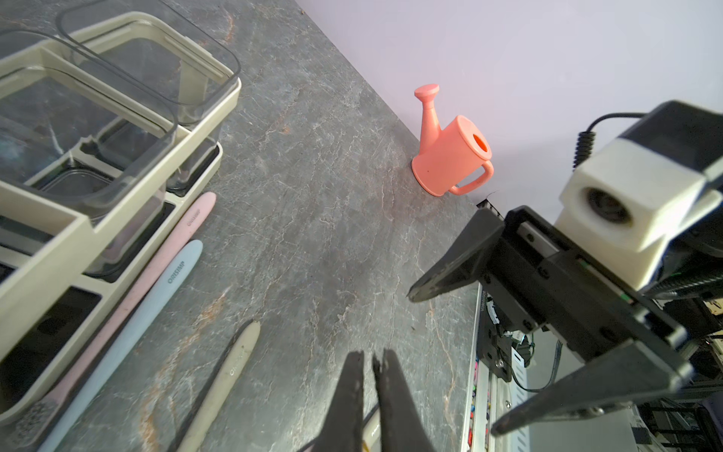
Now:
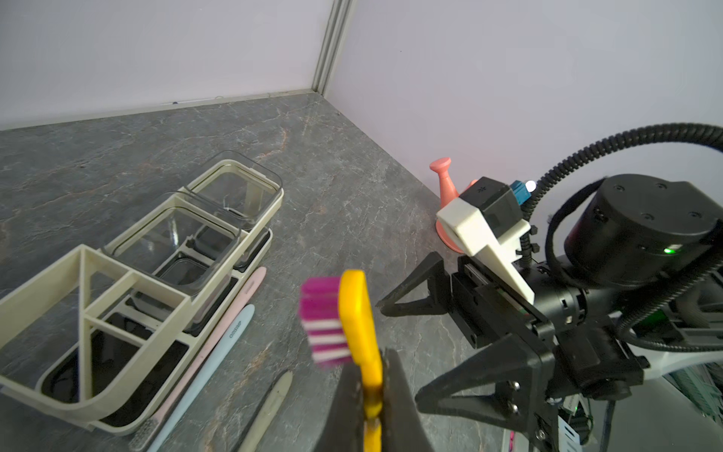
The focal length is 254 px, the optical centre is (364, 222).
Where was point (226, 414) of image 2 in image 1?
[171, 379]
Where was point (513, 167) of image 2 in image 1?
[495, 112]
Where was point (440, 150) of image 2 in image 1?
[420, 78]
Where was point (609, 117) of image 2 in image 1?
[596, 62]
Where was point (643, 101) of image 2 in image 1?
[631, 48]
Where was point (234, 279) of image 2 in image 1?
[169, 205]
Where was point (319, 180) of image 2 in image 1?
[282, 92]
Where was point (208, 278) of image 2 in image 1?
[122, 194]
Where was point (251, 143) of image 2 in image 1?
[182, 22]
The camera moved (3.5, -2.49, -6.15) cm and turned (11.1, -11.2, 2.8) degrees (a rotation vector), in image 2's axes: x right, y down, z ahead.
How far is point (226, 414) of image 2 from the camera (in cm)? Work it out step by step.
In image 1: (171, 379)
Lens distortion: small, but non-square pixels can throw off triangulation
Estimated depth: about 23.8 cm
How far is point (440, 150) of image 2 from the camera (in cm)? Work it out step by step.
In image 1: (420, 78)
Lens distortion: small, but non-square pixels can throw off triangulation
Estimated depth: about 66.3 cm
